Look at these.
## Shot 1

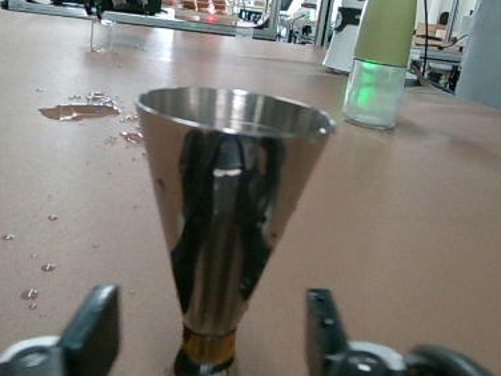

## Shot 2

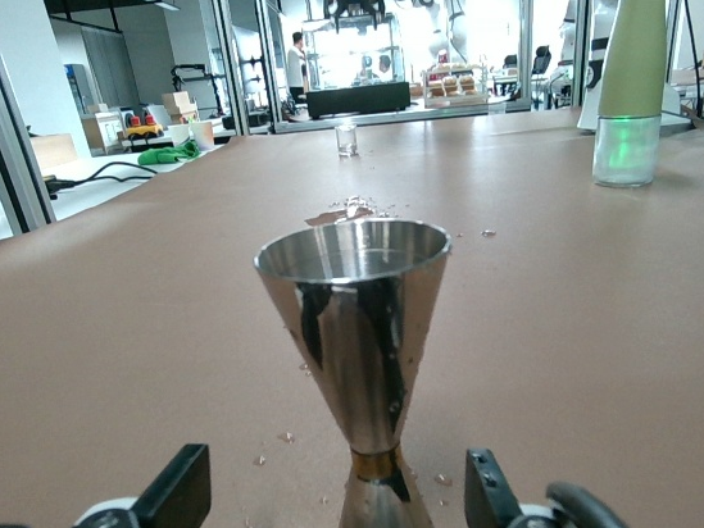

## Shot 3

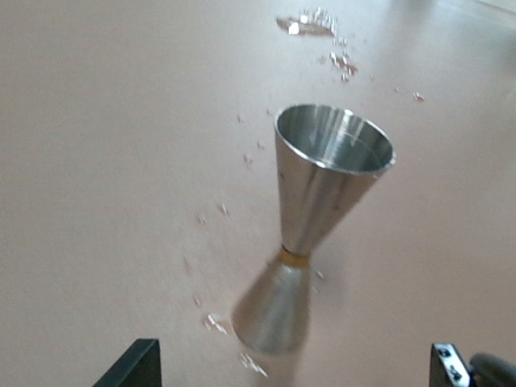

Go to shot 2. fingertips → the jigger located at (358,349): 3in.
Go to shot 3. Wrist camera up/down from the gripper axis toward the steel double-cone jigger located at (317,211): Up.
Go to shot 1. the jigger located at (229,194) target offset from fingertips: Right: 0in; up: 2in; back: 1in.
